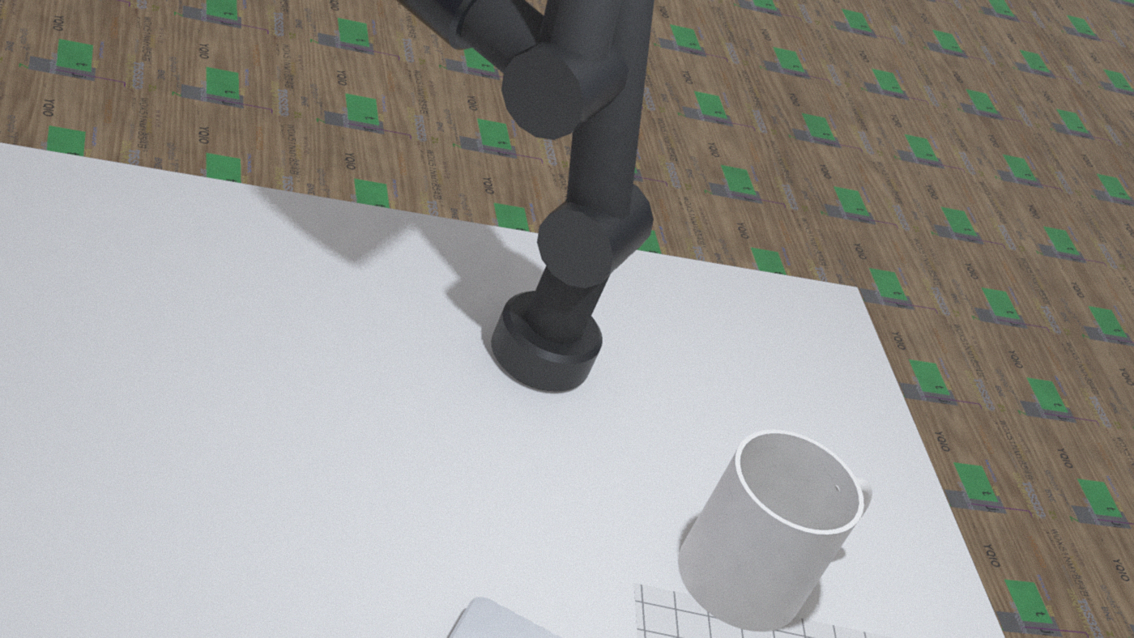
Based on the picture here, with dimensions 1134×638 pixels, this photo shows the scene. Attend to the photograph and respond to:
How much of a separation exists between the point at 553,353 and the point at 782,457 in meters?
0.175

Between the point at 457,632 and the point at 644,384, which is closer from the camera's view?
the point at 457,632

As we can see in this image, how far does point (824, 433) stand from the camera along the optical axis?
1.247 m

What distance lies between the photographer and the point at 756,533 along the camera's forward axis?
1.024 m

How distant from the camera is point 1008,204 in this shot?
10.561 feet

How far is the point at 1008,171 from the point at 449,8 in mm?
2473

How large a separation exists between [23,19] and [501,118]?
2.558ft

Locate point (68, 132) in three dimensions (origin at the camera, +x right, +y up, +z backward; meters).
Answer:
(-0.722, 0.270, -2.439)

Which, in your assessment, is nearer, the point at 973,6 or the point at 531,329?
the point at 531,329

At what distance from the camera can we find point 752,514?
3.347ft

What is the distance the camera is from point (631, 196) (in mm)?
1106

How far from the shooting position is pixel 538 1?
319.3cm

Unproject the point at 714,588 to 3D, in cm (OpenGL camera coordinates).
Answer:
(9.3, -17.0, -106.0)

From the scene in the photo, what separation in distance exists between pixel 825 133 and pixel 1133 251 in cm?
64.5

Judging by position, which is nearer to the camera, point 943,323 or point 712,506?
point 712,506

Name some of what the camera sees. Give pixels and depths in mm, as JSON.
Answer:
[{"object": "mug", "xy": [761, 548], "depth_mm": 1027}]

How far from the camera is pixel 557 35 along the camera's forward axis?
1.006 metres

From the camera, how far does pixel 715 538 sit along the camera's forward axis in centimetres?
105.0
